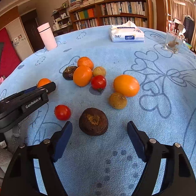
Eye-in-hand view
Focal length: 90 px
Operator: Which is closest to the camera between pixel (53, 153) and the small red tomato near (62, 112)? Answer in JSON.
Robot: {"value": "pixel (53, 153)"}
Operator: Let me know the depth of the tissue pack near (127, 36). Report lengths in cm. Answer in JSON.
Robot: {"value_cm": 26.3}
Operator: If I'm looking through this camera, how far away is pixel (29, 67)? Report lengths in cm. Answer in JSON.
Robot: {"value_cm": 29.1}
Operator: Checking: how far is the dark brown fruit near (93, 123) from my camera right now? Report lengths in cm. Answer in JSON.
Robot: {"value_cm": 11.5}
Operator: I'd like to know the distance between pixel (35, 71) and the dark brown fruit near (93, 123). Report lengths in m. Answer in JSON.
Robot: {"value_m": 0.295}
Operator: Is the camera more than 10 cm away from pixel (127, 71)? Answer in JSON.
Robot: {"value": true}
